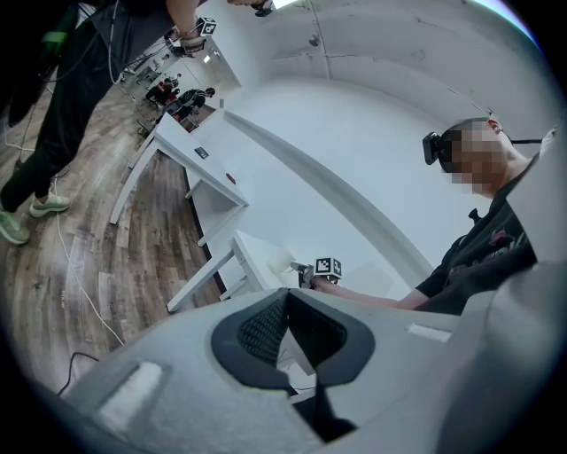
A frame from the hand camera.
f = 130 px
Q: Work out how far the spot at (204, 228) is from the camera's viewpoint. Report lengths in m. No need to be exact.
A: Approximately 1.45 m.
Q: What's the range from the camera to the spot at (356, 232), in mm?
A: Approximately 937 mm.
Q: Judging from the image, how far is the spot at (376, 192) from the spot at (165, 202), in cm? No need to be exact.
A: Approximately 210 cm.
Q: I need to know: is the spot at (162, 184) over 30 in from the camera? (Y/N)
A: Y.
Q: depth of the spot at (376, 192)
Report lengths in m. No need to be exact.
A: Approximately 0.84 m.
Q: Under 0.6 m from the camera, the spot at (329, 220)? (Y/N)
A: N.
